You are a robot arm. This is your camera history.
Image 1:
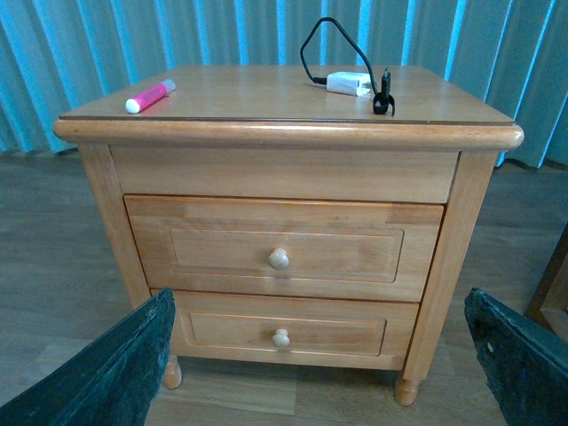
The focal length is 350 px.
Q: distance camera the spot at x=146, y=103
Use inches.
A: Close to 15.4 inches.
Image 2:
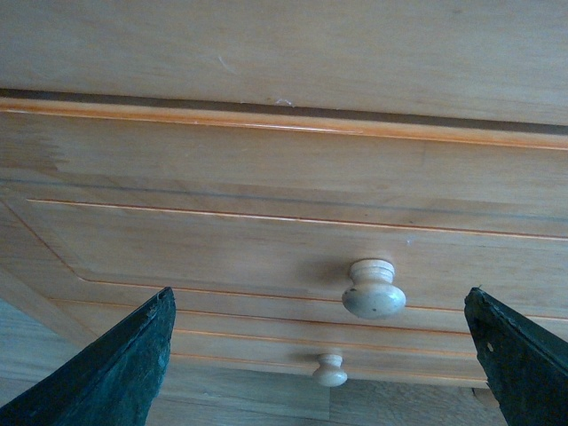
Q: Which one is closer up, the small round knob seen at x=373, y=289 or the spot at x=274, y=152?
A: The spot at x=274, y=152, it seems.
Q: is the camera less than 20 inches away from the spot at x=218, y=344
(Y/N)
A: Y
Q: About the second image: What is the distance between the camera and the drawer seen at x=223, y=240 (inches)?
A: Its depth is about 5.5 inches.
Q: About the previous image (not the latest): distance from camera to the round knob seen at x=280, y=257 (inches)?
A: The round knob seen at x=280, y=257 sits about 16.6 inches away.
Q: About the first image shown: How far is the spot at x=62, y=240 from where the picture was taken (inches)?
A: Close to 42.2 inches.
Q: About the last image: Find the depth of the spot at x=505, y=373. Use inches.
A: The depth is 3.3 inches.
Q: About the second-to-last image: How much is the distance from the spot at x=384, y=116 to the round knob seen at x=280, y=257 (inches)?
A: Around 7.7 inches.
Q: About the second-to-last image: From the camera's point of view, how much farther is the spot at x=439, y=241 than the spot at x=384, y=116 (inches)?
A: That's about 2.3 inches.
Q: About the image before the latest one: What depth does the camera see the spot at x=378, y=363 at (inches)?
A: Around 21.4 inches.
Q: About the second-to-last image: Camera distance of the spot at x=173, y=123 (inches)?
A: Roughly 14.1 inches.
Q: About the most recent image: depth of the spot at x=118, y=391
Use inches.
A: About 2.8 inches.
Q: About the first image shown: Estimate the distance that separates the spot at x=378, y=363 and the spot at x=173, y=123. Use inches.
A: Straight line: 17.8 inches.
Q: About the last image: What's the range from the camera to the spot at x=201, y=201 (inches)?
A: Depth: 4.7 inches.
